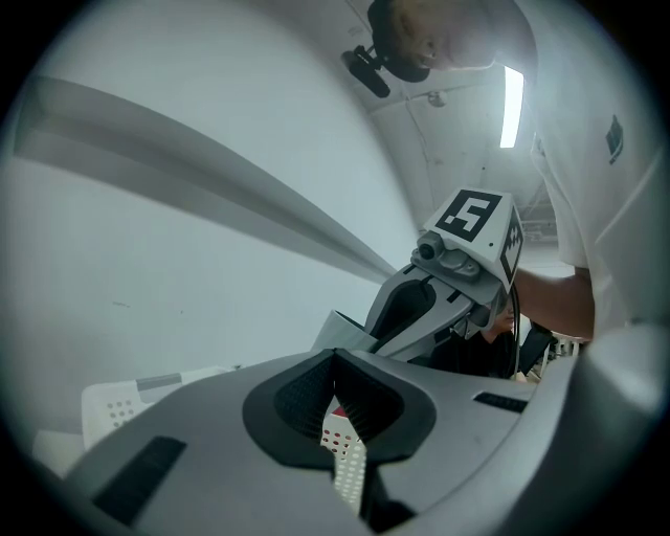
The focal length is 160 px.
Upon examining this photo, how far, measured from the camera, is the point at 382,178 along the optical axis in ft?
4.778

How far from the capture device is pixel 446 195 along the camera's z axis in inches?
110.04

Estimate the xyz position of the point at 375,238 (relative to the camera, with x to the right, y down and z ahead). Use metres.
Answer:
(0.269, -0.197, 1.077)

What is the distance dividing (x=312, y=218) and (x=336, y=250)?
12.14 inches

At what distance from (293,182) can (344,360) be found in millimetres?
545

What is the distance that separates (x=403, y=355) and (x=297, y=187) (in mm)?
548

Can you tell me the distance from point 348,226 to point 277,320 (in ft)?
1.758

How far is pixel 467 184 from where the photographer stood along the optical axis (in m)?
2.413

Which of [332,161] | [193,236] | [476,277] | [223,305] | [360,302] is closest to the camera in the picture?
[476,277]

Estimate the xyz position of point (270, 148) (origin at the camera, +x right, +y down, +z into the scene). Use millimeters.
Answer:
(-209, -375, 412)

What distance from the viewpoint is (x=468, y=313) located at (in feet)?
0.391

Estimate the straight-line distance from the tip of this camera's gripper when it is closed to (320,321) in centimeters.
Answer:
72.3

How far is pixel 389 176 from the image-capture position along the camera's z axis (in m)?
1.755

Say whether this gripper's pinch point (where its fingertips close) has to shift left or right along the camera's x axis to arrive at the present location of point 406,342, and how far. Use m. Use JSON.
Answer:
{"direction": "right", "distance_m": 0.052}

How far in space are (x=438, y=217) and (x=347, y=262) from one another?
883mm

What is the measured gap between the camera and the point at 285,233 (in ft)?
2.087

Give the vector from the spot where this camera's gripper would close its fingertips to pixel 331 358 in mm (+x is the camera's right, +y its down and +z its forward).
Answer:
(-12, 9, -12)

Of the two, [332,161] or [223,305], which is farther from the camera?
[332,161]

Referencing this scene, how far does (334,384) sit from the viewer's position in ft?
0.324

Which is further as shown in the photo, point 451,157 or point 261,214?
point 451,157

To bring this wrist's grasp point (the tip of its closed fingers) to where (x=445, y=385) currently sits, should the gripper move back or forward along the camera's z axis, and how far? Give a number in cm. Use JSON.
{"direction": "back", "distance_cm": 5.7}

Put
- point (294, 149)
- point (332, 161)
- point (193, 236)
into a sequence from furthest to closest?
point (332, 161) > point (294, 149) > point (193, 236)

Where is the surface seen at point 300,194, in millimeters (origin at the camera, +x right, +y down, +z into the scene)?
(-123, -250, 514)

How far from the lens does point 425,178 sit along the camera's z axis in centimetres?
239.7

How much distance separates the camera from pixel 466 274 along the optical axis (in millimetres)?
120

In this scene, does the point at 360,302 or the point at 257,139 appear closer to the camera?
the point at 257,139

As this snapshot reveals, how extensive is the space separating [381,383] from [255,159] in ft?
1.761
